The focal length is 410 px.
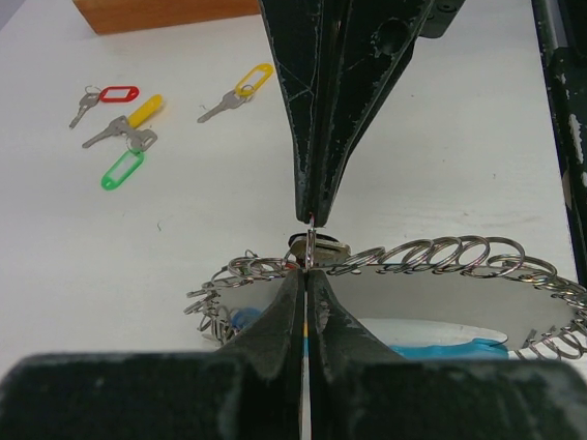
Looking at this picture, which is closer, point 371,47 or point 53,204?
point 371,47

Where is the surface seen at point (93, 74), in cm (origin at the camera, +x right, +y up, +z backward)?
(-23.5, 17.2, -48.6)

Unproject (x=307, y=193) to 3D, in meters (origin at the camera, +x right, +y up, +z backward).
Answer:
(0.005, 0.009, -0.141)

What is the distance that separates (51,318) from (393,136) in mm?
307

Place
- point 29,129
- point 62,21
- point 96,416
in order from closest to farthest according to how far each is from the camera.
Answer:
point 96,416 < point 29,129 < point 62,21

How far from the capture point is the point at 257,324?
3.71 inches

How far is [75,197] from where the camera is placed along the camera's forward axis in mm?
383

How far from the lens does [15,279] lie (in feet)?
1.147

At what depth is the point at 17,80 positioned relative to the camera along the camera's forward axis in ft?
1.715

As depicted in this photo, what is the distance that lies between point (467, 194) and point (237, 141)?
0.202 m

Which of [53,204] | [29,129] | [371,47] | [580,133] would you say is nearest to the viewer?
[371,47]

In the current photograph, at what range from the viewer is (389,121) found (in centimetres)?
33.8

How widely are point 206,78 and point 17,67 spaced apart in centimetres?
29.3

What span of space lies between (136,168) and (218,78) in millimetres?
127

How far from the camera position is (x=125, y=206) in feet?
1.187

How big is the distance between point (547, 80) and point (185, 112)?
1.074ft

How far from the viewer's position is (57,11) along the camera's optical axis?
59.6 cm

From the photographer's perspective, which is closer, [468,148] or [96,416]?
[96,416]

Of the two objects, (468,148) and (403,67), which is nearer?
(403,67)

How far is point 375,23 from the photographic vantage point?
9.5 cm

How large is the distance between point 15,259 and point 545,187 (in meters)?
0.432

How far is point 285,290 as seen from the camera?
4.71 inches

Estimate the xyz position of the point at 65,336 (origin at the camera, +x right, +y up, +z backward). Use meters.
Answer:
(-0.170, -0.088, -0.306)
